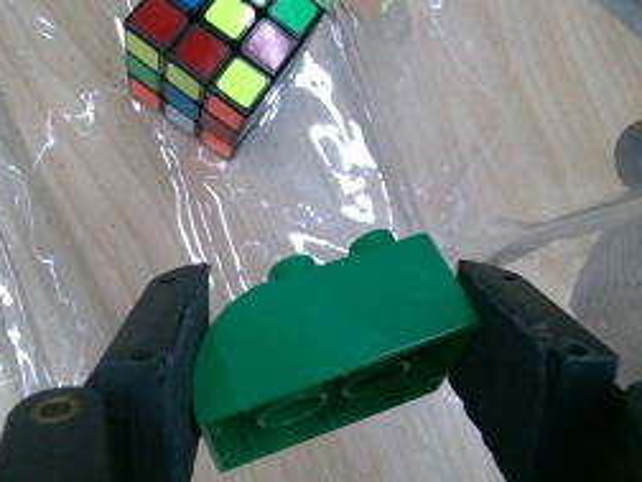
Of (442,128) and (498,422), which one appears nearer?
(498,422)

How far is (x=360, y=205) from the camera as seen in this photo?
27.2cm

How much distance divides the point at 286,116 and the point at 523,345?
21.1cm

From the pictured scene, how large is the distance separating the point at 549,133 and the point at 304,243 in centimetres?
15.1

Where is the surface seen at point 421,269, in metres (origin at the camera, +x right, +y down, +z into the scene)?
(0.017, 0.005, 0.093)

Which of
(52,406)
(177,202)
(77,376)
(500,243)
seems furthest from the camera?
(500,243)

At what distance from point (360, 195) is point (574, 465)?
0.21 meters

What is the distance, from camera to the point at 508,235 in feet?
0.96

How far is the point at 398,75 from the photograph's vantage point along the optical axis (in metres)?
0.29

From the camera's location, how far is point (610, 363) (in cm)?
7.0

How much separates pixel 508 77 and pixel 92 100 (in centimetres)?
21.3

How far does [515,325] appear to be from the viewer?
7.8cm

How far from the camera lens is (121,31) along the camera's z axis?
25.3 centimetres

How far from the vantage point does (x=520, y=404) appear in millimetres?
77

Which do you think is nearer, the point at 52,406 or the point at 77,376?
the point at 52,406

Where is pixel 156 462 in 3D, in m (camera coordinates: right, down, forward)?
(-0.021, 0.028, 0.068)

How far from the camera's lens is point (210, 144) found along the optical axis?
0.25m

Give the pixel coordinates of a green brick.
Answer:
(329, 343)
